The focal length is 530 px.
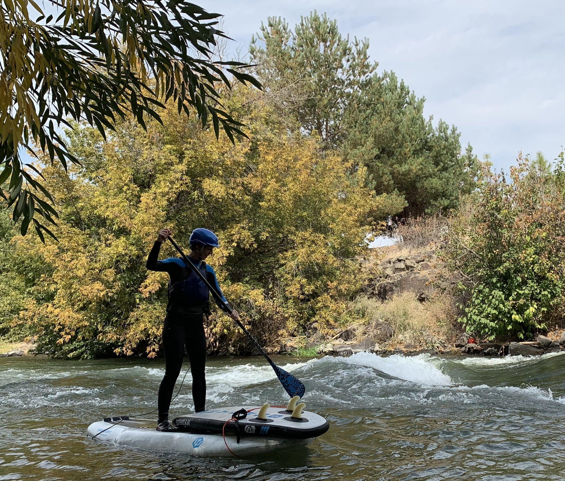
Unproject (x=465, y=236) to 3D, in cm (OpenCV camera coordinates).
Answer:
(447, -9, 1305)

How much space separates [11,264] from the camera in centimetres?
1675

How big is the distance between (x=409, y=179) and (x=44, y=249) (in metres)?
16.6

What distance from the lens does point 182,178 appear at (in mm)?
14312

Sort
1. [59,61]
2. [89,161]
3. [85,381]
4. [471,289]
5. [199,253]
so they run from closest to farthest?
[59,61] < [199,253] < [85,381] < [471,289] < [89,161]

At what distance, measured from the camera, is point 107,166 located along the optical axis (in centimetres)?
1440

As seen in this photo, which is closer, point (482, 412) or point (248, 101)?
point (482, 412)

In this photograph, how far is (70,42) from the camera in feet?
10.6

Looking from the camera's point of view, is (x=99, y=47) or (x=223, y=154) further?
(x=223, y=154)

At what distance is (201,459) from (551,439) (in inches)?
105

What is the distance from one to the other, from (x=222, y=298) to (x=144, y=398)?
10.2ft

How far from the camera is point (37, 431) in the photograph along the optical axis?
507 centimetres

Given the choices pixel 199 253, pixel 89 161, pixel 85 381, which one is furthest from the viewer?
pixel 89 161

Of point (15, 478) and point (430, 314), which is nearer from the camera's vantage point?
point (15, 478)

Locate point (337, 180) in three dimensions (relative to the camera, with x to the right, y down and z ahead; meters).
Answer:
(1.88, -2.04, 18.16)

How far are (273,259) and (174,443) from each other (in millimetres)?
11890

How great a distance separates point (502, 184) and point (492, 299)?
2692mm

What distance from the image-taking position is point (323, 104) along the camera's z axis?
24500mm

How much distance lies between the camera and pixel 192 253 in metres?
4.63

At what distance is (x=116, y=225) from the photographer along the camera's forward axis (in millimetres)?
13742

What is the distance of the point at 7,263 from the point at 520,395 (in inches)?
629

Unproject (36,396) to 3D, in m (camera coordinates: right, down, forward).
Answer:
(-3.38, 2.15, 7.31)

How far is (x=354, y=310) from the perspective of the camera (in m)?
16.7
